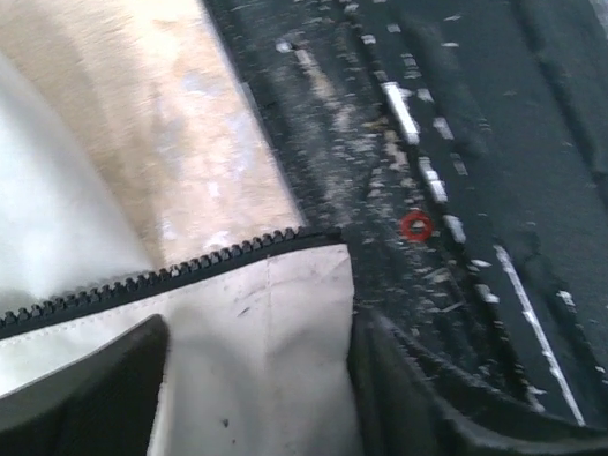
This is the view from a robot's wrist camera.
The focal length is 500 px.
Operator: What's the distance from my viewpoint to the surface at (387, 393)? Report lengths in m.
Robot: 0.105 m.
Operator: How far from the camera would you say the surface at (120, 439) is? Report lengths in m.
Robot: 0.098 m.
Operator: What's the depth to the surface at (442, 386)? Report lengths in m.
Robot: 0.089 m.
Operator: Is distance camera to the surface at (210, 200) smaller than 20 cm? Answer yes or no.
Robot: Yes.
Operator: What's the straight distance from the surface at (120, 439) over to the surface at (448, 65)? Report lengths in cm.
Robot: 12.6 cm.
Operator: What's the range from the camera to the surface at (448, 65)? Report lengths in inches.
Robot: 5.6 in.
